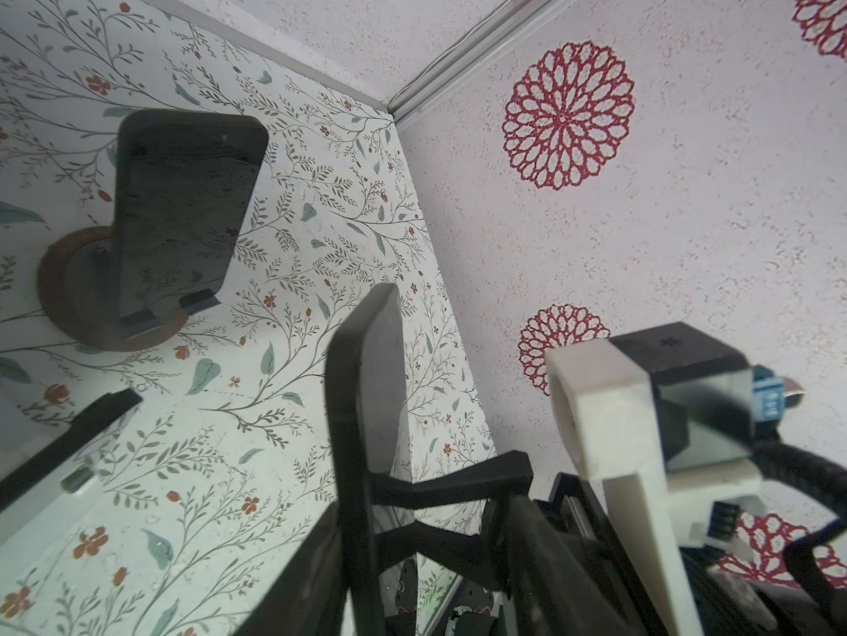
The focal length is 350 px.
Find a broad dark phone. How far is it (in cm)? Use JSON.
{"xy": [190, 157], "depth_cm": 17.5}
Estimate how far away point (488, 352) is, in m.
0.727
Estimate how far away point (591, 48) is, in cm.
54.7
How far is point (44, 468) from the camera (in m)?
0.121
